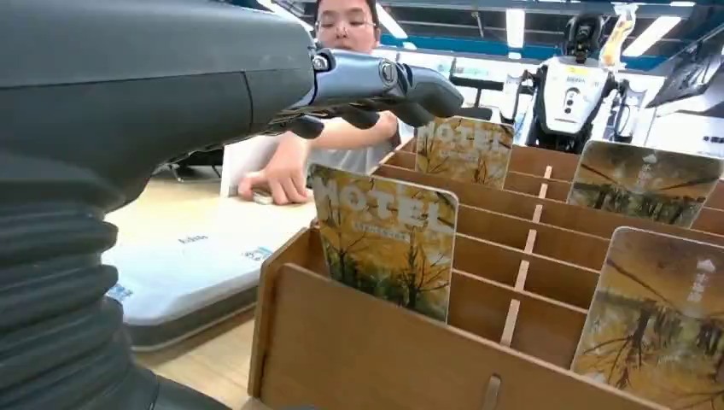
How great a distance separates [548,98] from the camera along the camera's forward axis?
129.2 centimetres

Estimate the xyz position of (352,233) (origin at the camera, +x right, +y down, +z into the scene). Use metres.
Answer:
(-0.005, 0.009, 0.127)

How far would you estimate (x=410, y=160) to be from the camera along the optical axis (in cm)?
22.6

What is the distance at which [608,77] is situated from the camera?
125.2 cm

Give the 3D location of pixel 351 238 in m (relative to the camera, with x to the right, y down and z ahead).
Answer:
(-0.006, 0.011, 0.129)

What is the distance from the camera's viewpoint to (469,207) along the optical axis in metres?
0.17

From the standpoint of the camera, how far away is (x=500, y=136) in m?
0.18

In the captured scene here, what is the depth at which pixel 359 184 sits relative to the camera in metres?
0.11

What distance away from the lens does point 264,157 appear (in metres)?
0.55

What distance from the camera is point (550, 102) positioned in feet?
4.23

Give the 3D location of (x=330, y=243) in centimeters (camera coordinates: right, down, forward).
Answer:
(-1.4, 1.3, 13.6)

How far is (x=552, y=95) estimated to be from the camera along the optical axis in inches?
50.68
